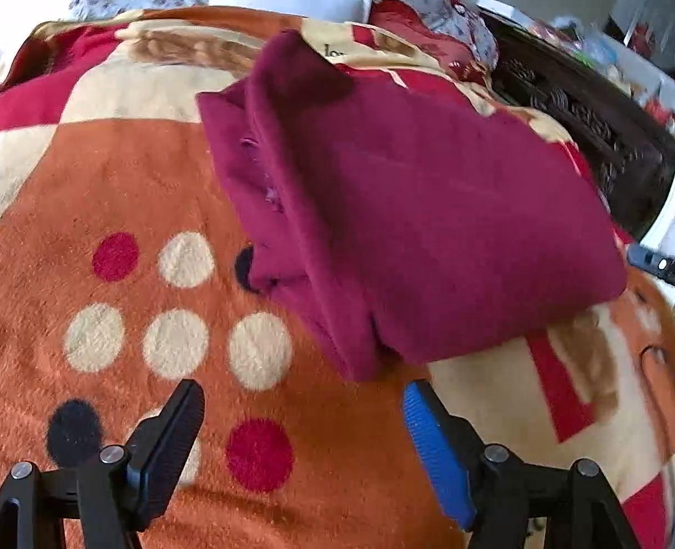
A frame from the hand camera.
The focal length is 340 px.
The depth at the blanket at <29, 253> is 13 centimeters.
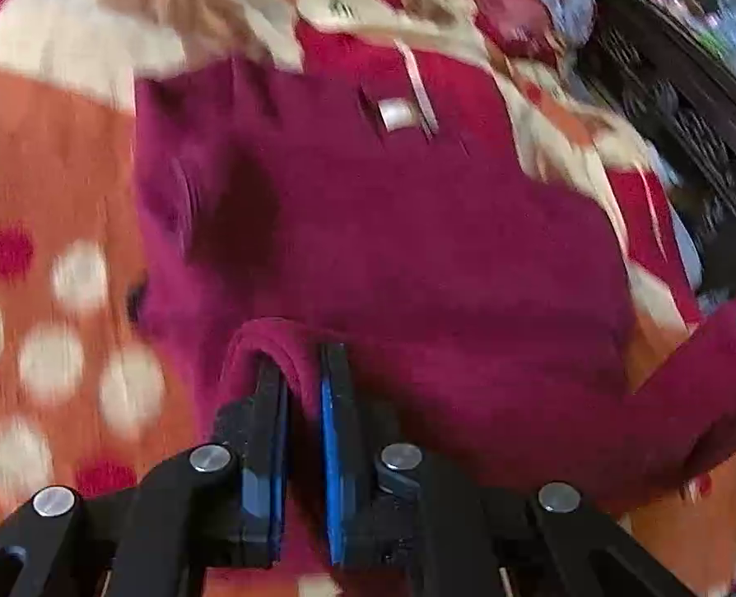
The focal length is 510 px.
The depth at the pale label at <396, 116> is 38 centimeters.
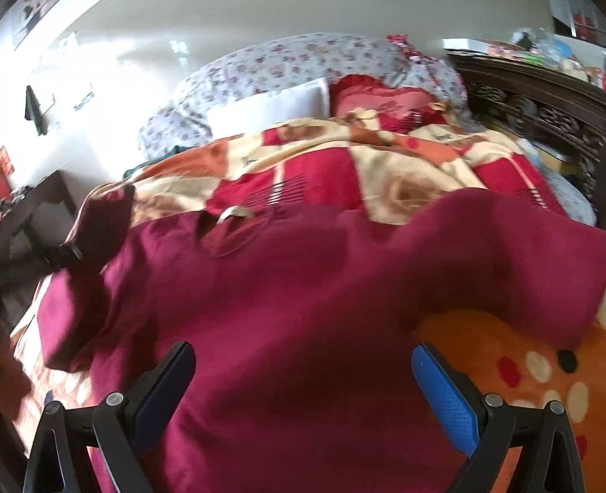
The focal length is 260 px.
The depth at pixel <469, 362> is 17 centimeters.
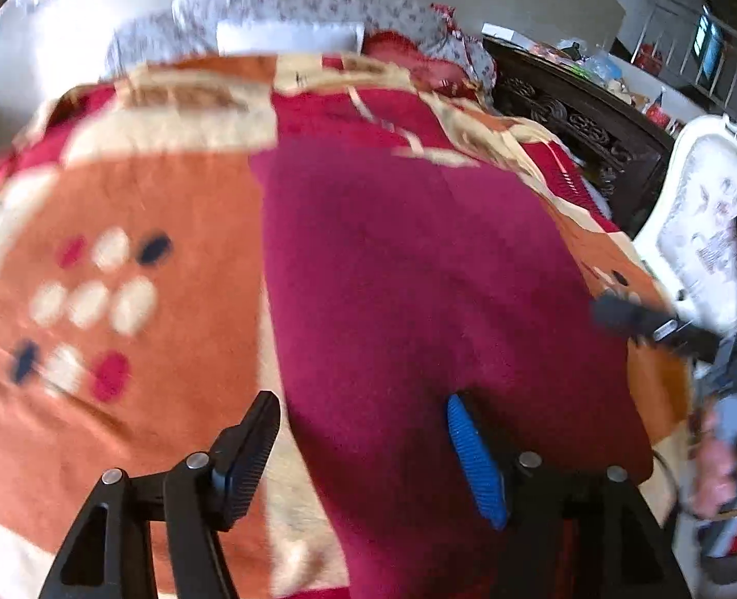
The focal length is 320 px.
The depth at the maroon garment at <417, 286> is 13 centimeters.
